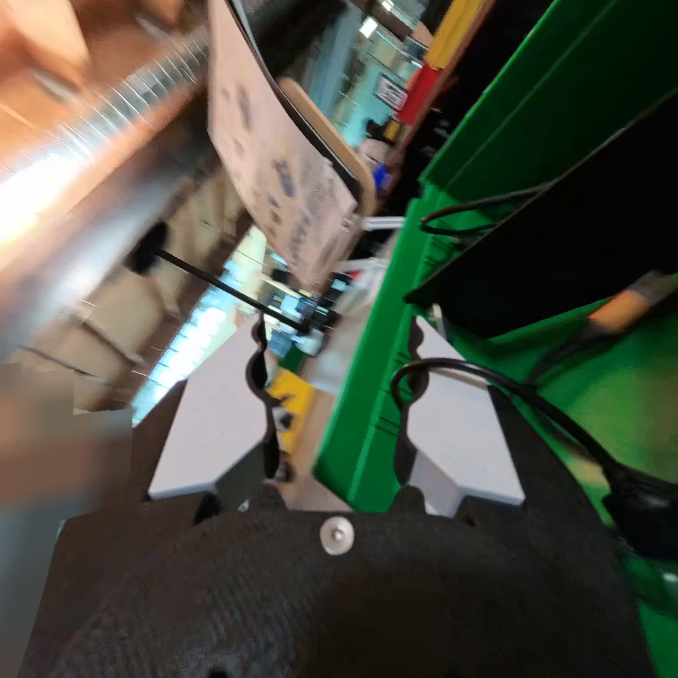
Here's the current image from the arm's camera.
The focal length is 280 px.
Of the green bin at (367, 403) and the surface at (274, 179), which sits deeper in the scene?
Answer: The surface at (274, 179).
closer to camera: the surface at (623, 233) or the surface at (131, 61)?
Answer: The surface at (623, 233).
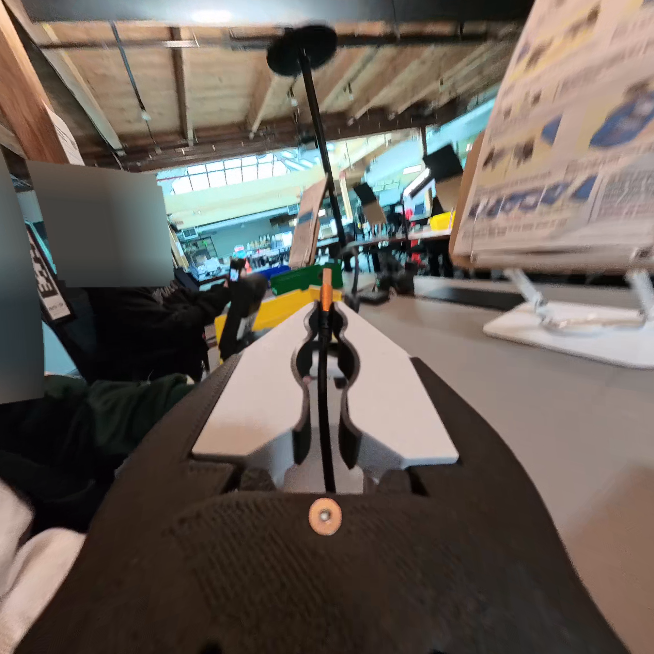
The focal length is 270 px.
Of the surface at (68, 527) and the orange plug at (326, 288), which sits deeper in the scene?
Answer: The surface at (68, 527).
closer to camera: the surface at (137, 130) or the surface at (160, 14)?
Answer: The surface at (160, 14).
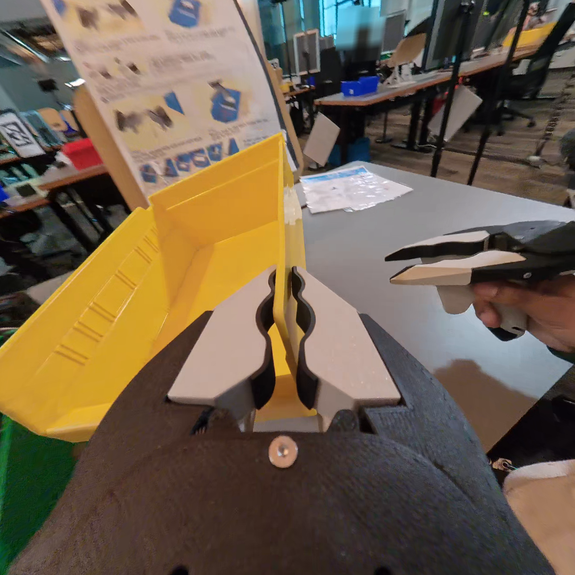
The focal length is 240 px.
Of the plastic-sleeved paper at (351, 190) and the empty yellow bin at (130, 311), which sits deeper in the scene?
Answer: The plastic-sleeved paper.
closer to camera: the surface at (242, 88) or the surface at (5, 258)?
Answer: The surface at (242, 88).
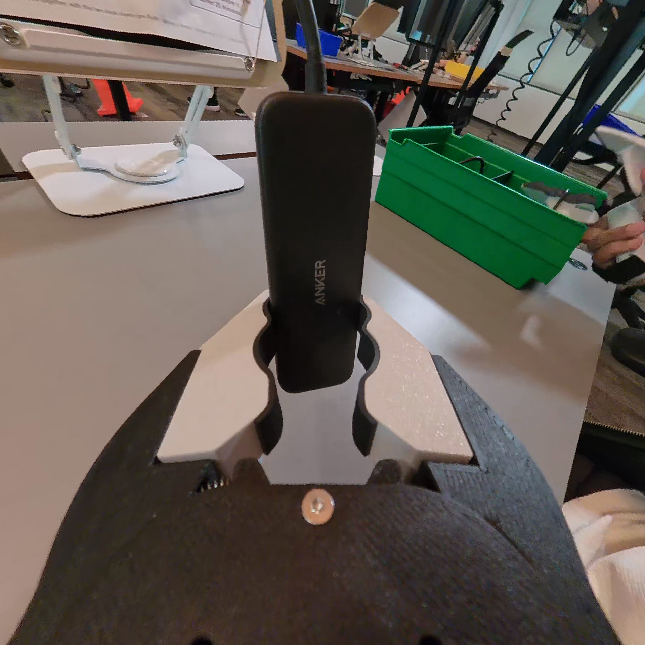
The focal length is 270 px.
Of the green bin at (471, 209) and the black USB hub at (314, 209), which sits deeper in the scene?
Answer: The green bin.
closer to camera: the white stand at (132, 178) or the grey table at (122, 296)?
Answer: The grey table.
